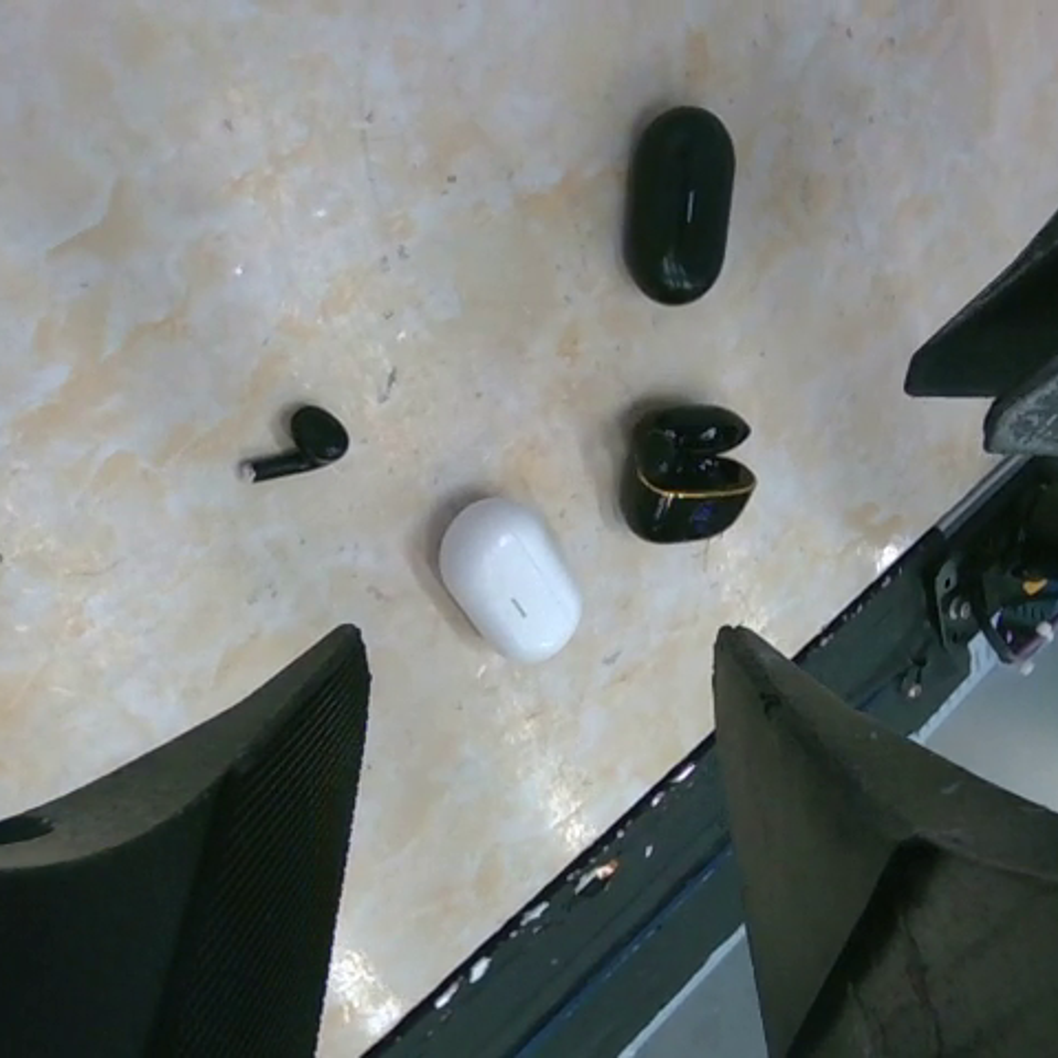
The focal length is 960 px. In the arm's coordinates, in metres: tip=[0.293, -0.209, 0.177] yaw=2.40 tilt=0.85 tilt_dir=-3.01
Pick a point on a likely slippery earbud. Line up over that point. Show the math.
Likely slippery earbud: pixel (322, 439)
Spot straight below the gripper: (214, 483)
Offset right in the image ≈ 0.031 m
Offset up in the image ≈ 0.011 m
Image right, in the arm's axes = (cos(yaw), sin(yaw)) = (cos(2.40), sin(2.40)) = (-0.737, 0.675)
Image up, in the arm's axes = (-sin(yaw), cos(yaw)) = (-0.675, -0.737)
Move = offset right * image right + offset up * image up = 0.031 * (-0.737, 0.675) + 0.011 * (-0.675, -0.737) = (-0.030, 0.013) m
Goal = tip + move = (0.293, -0.209) + (-0.030, 0.013) = (0.263, -0.196) m
Length of the move = sqrt((-0.030)^2 + 0.013^2) = 0.033 m
Lined up to begin with (within 0.02 m)? 0.033 >= 0.02, so no
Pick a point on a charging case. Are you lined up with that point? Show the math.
Charging case: pixel (510, 585)
Spot straight below the gripper: (214, 483)
Offset right in the image ≈ 0.090 m
Offset up in the image ≈ -0.042 m
Image right, in the arm's axes = (cos(yaw), sin(yaw)) = (cos(2.40), sin(2.40)) = (-0.737, 0.675)
Image up, in the arm's axes = (-sin(yaw), cos(yaw)) = (-0.675, -0.737)
Move = offset right * image right + offset up * image up = 0.090 * (-0.737, 0.675) + (-0.042) * (-0.675, -0.737) = (-0.038, 0.092) m
Goal = tip + move = (0.293, -0.209) + (-0.038, 0.092) = (0.255, -0.117) m
Length of the move = sqrt((-0.038)^2 + 0.092^2) = 0.100 m
Lined up (within 0.02 m)? 0.100 >= 0.02, so no
